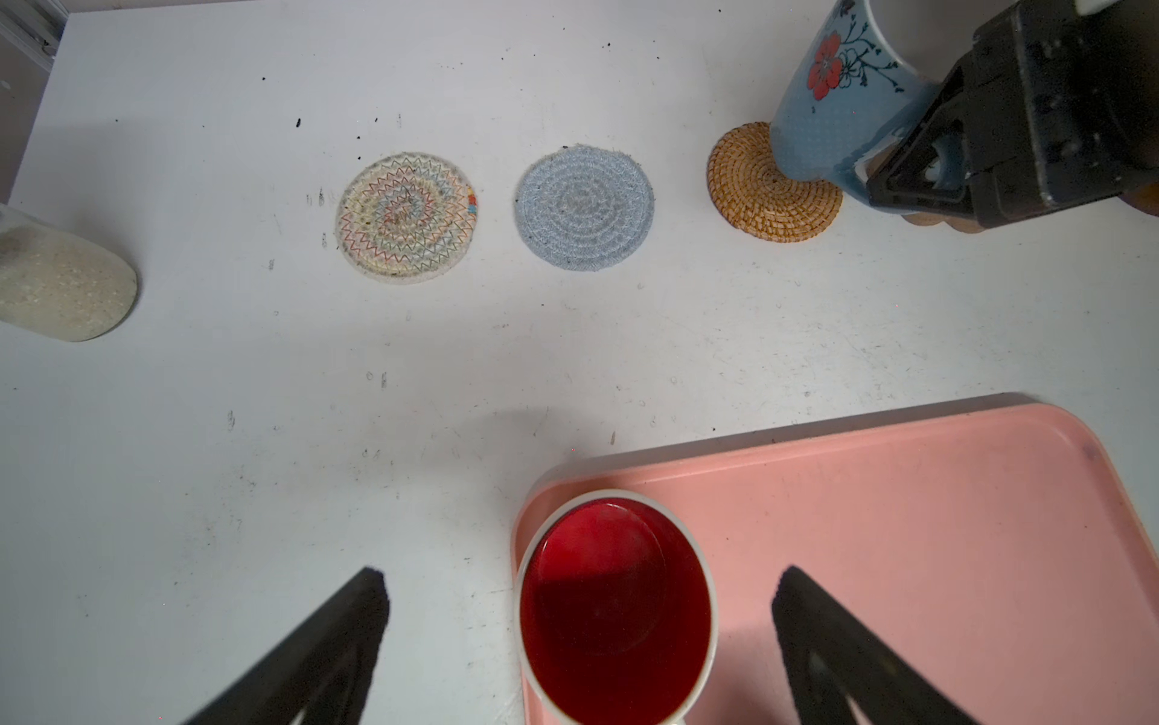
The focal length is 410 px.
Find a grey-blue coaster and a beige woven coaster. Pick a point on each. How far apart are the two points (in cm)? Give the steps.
Grey-blue coaster: pixel (585, 202), depth ≈ 31.4 cm
Beige woven coaster: pixel (774, 207), depth ≈ 31.8 cm
Offset across the image ≈ 14.8 cm
Depth offset = 31.8 − 31.4 = 0.4 cm
Straight-line distance = √(offset across the image² + depth offset²) = √(14.8² + 0.4²) = 14.8 cm
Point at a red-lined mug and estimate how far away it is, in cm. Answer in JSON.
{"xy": [617, 625], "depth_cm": 22.9}
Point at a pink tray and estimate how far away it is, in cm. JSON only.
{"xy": [963, 527], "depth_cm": 25.5}
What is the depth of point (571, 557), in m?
0.238
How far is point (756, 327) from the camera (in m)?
0.294
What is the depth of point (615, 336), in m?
0.289
